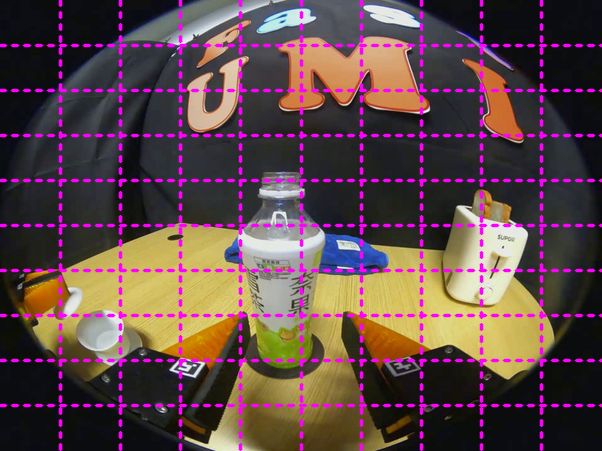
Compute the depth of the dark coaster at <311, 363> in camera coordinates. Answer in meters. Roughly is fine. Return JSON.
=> {"answer_m": 0.18}
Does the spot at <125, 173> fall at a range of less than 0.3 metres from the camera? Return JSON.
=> {"answer": false}
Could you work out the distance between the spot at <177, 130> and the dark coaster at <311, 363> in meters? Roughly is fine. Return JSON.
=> {"answer_m": 0.85}
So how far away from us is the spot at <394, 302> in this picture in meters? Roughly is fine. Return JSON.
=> {"answer_m": 0.29}
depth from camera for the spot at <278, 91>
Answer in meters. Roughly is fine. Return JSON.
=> {"answer_m": 0.44}
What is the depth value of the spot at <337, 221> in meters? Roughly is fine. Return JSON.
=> {"answer_m": 0.53}
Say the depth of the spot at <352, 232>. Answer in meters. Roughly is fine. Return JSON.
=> {"answer_m": 0.53}
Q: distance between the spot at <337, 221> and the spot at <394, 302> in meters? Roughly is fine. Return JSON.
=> {"answer_m": 0.30}
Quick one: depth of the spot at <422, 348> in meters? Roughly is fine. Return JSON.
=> {"answer_m": 0.08}
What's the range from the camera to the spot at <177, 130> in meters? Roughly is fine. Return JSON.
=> {"answer_m": 0.57}
